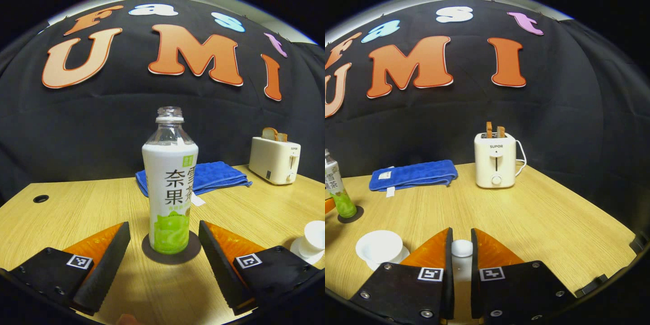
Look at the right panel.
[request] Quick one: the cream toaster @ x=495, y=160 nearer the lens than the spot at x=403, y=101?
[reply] yes
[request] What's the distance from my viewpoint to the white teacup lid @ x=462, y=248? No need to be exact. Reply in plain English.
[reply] The distance from the camera to the white teacup lid @ x=462, y=248 comes out to 107 mm.
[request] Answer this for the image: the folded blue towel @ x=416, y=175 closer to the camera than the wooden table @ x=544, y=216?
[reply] no
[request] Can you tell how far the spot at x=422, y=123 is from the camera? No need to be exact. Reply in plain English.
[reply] The camera sees the spot at x=422, y=123 at a depth of 568 mm.
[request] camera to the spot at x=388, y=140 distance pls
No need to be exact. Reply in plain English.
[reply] Seen from the camera, the spot at x=388, y=140 lies at a depth of 547 mm.
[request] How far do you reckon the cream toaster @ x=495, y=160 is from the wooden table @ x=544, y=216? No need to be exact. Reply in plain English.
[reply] The 3D distance between the cream toaster @ x=495, y=160 and the wooden table @ x=544, y=216 comes to 227 mm.
